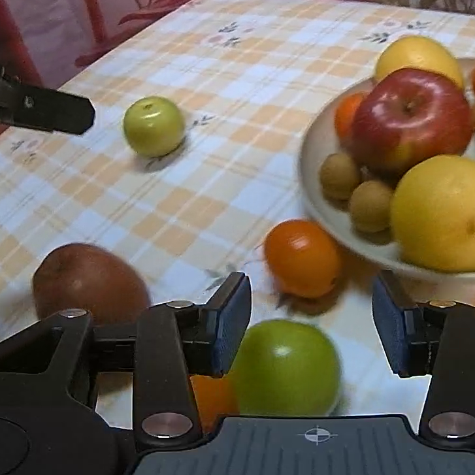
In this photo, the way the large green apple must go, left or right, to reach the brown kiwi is left.
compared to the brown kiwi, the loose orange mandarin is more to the right in this shot.
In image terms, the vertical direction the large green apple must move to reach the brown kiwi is up.
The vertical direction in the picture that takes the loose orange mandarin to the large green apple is down.
